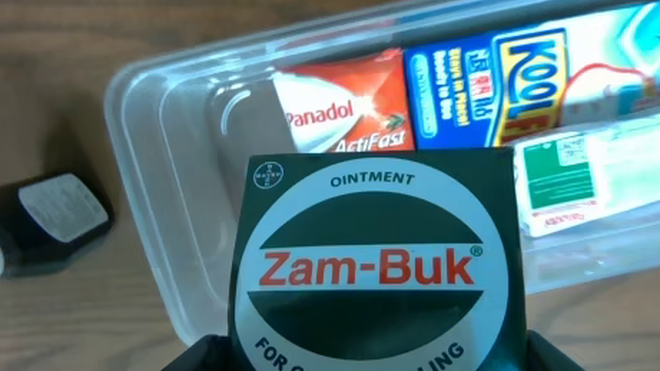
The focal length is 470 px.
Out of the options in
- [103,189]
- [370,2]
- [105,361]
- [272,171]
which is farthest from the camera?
[105,361]

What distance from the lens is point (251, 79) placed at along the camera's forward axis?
284 millimetres

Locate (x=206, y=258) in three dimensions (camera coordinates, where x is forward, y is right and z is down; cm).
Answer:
(30.7, -7.9, 4.8)

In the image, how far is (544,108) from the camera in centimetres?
25.2

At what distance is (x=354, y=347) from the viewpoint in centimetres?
8.1

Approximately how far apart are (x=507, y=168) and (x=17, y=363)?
1.190 ft

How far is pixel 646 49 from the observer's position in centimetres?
24.6

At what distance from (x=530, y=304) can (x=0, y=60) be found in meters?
0.367

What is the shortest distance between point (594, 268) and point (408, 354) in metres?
0.186

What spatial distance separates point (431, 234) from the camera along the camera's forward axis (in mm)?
89

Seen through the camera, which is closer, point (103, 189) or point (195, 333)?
point (195, 333)

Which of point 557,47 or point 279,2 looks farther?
point 279,2

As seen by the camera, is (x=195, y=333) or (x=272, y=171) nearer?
(x=272, y=171)

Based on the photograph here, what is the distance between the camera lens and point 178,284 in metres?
0.206

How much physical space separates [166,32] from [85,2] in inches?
1.92

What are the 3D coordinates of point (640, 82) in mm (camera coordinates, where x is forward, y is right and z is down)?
(250, 175, -58)

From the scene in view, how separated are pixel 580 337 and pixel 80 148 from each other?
35.4cm

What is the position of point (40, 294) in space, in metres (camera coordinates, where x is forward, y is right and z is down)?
(0.315, -0.190, 0.072)

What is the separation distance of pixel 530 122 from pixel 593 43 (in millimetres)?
53

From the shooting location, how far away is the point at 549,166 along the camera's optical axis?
9.22 inches

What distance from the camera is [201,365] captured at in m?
0.080

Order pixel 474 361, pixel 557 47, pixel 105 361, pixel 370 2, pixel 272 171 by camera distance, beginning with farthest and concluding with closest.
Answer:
pixel 105 361
pixel 370 2
pixel 557 47
pixel 272 171
pixel 474 361

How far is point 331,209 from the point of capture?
94 millimetres
